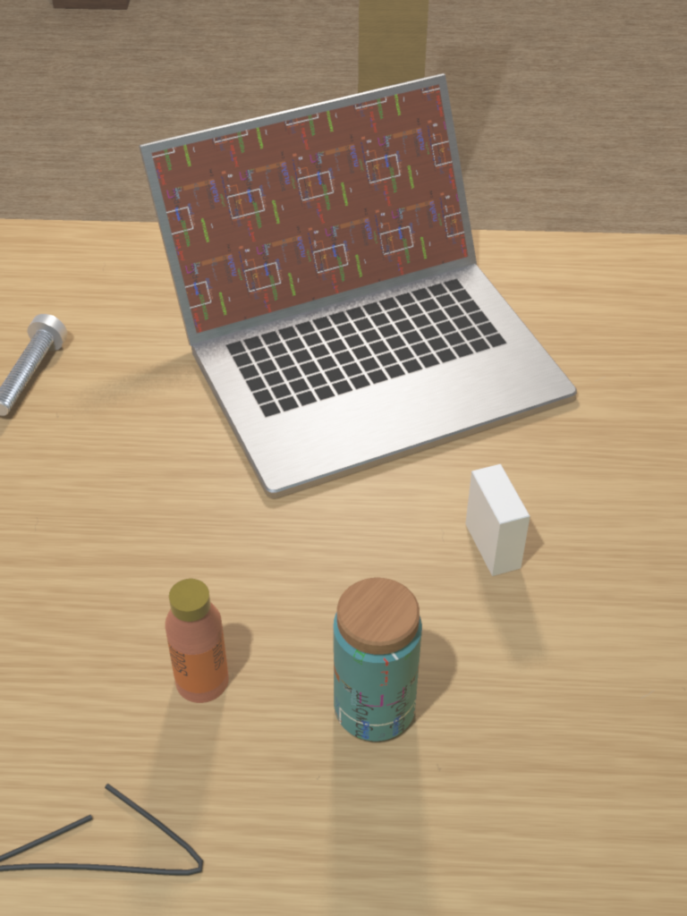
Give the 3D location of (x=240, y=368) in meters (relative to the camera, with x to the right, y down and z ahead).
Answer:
(-0.103, -0.090, 1.231)

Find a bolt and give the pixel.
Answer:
(41, 342)

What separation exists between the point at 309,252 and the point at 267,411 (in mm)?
192

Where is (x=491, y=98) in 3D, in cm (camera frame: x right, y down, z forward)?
(39.7, -96.3, 331.1)

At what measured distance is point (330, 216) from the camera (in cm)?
127.1

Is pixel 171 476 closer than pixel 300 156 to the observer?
Yes

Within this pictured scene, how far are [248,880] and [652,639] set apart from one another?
1.267 ft

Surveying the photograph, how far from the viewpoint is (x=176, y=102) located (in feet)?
10.815

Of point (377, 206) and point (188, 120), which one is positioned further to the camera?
point (188, 120)

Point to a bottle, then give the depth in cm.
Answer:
(196, 642), 92.6 cm

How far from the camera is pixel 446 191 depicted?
1.309 meters

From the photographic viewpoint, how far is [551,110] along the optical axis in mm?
3273

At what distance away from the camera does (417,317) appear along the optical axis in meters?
1.281

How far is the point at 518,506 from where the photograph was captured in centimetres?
103.0

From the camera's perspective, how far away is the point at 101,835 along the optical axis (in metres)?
0.911

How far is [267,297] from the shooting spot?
1269 millimetres

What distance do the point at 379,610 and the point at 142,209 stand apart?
2.268 m

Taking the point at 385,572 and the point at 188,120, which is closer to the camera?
the point at 385,572

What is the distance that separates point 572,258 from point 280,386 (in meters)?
0.383
